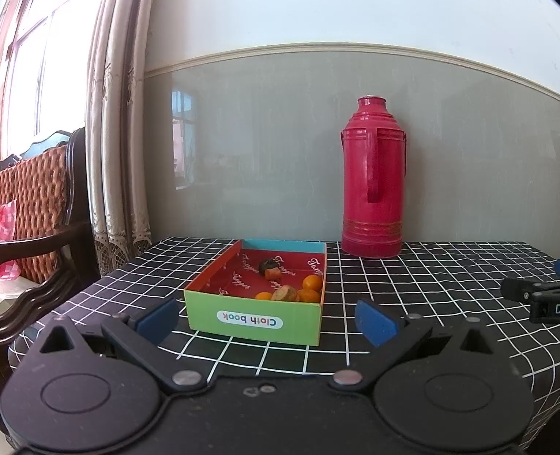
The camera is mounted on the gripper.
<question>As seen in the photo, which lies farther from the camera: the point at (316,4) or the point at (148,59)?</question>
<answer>point at (148,59)</answer>
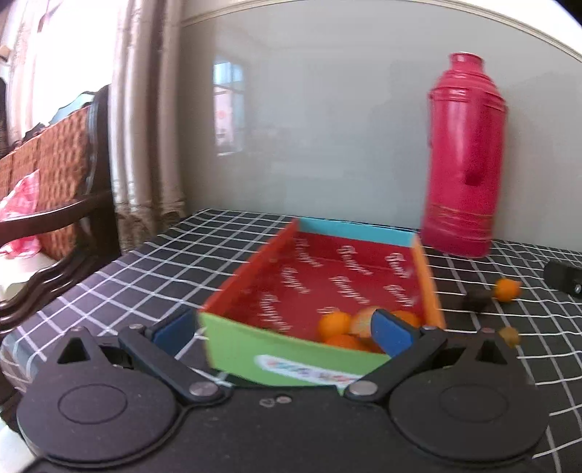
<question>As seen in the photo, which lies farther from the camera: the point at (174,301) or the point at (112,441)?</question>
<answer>point at (174,301)</answer>
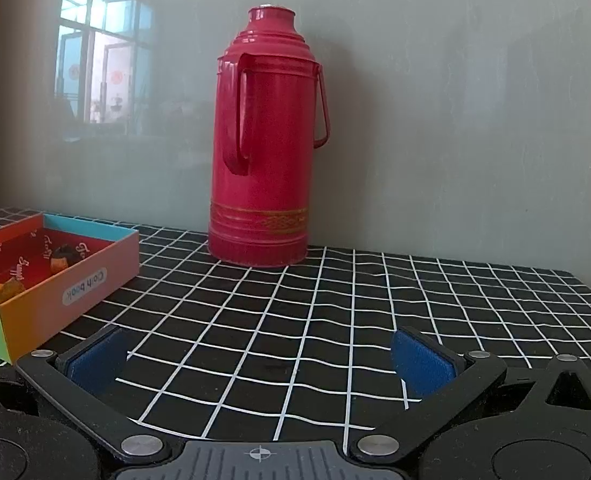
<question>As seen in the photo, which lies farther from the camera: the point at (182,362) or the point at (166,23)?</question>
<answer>point at (166,23)</answer>
